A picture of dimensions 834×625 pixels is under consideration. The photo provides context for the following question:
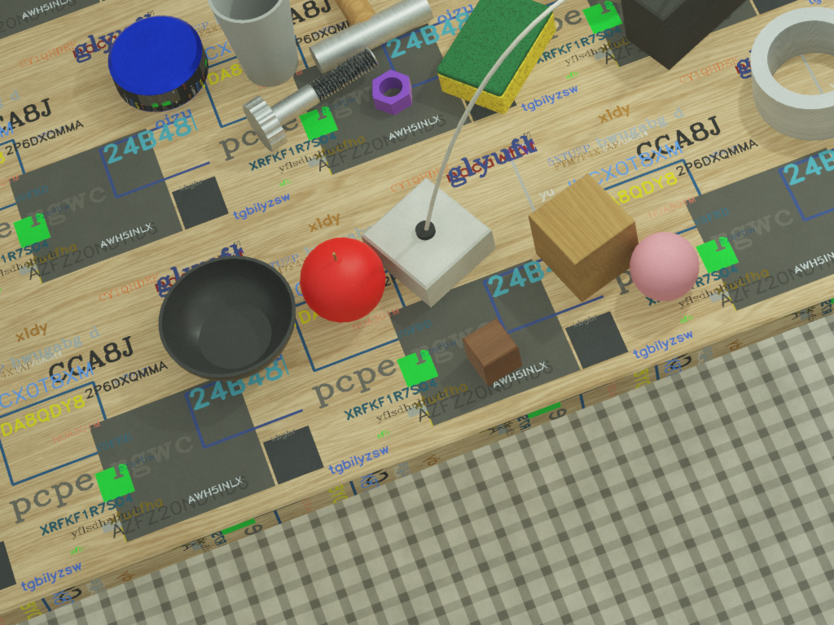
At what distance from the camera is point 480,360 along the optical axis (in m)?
2.319

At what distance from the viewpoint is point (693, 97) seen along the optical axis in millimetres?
2456

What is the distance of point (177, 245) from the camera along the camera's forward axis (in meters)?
2.458

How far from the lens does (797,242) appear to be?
2.369m

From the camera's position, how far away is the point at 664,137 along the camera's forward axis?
2440mm

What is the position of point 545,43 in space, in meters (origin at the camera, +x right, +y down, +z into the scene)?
(0.112, -0.234, 2.496)

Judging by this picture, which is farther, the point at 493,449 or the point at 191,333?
the point at 493,449

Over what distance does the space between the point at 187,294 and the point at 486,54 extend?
0.332 meters

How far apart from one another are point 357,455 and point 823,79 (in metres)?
0.519

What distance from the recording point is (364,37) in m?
2.509

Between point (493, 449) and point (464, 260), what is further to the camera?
point (493, 449)

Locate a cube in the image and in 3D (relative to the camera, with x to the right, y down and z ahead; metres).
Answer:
(492, 351), at (0.061, 0.032, 2.322)

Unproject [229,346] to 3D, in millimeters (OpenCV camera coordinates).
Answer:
(-157, 28, 2395)

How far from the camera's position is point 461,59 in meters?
2.469

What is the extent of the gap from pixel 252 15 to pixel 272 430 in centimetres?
39.2

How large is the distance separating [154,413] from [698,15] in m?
0.574

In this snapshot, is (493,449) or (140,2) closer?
(140,2)

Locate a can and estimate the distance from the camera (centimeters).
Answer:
(158, 63), 251.3 centimeters

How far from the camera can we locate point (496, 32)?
8.129 ft
